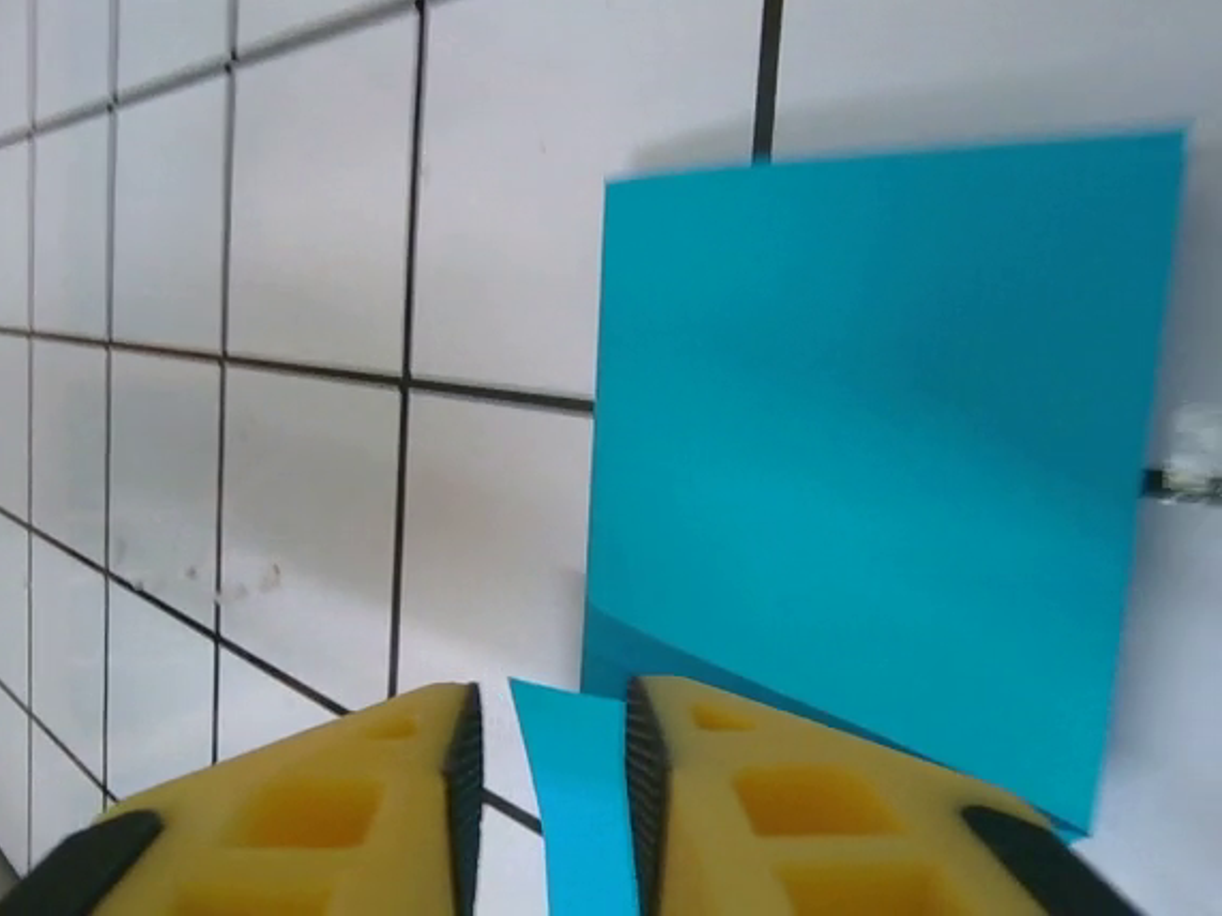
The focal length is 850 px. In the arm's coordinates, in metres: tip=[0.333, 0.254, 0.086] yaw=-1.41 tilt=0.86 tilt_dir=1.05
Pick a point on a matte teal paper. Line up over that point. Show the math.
Matte teal paper: pixel (876, 364)
Spot straight below the gripper: (830, 615)
Gap right in the image ≈ 0.010 m
Gap up in the image ≈ 0.042 m
Image right, in the arm's axes = (cos(yaw), sin(yaw)) = (cos(-1.41), sin(-1.41)) = (0.160, -0.987)
Image up, in the arm's axes = (-sin(yaw), cos(yaw)) = (0.987, 0.160)
Move = gap right × image right + gap up × image up = 0.010 × (0.160, -0.987) + 0.042 × (0.987, 0.160) = (0.043, -0.003) m
New position = tip + move = (0.333, 0.254) + (0.043, -0.003) = (0.376, 0.251) m
Length of the move = √(0.043² + (-0.003)²) = 0.043 m
Lined up to begin with (within 0.02 m)? 0.043 ≥ 0.02, so no
